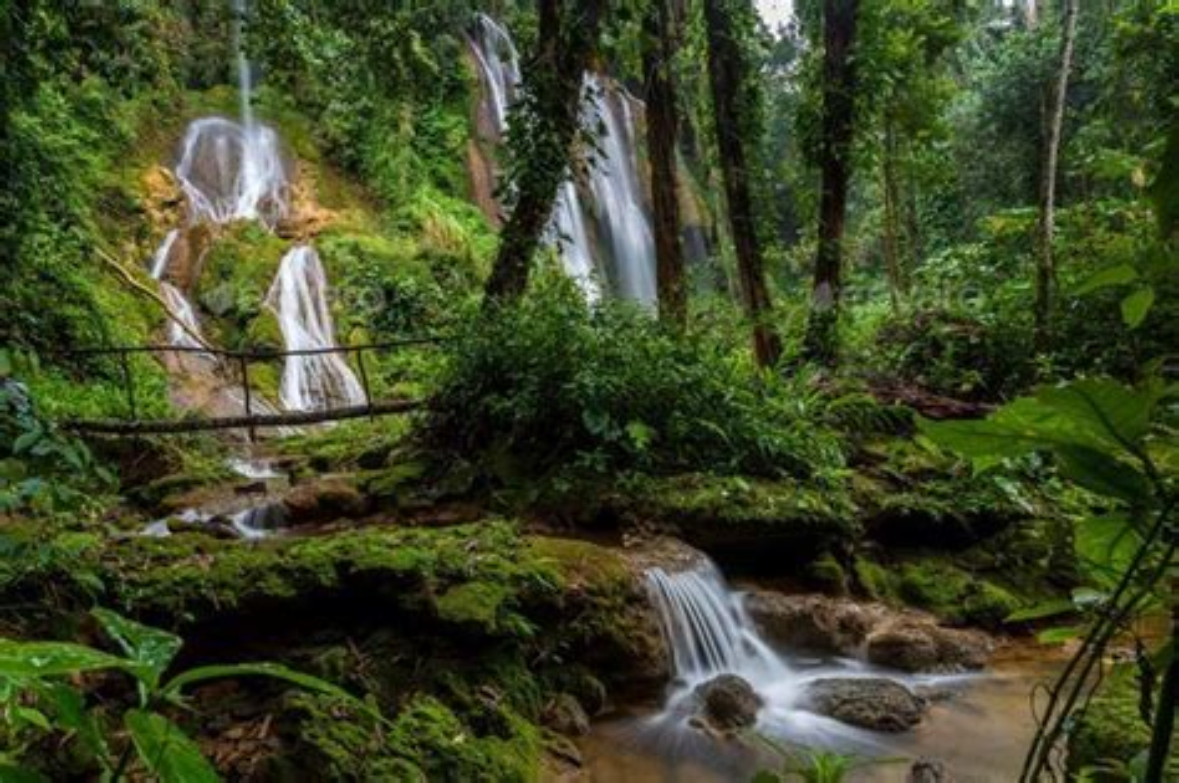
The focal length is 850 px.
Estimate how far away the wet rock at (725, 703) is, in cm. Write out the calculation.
Edge pixels: (696, 702), (762, 702)
True size: about 31.1 cm
Apparent size = 762 - 696 = 66 px
Distance from the camera = focal length * true size / apparent size = 850 * 31.1 / 66 = 400.5 cm
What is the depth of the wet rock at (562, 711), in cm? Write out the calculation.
Edge pixels: (540, 717), (589, 717)
True size: about 22.0 cm
Apparent size = 589 - 540 = 49 px
Distance from the camera = focal length * true size / apparent size = 850 * 22.0 / 49 = 381.6 cm
